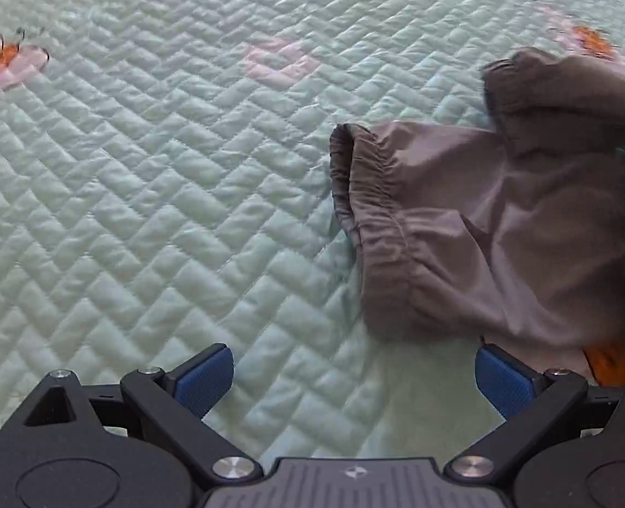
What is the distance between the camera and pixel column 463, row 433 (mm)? About 144 mm
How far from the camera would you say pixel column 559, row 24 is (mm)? About 299 mm
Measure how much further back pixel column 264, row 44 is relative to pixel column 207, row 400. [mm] About 120 mm
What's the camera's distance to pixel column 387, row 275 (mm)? About 146 mm
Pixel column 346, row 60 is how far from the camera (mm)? About 237 mm
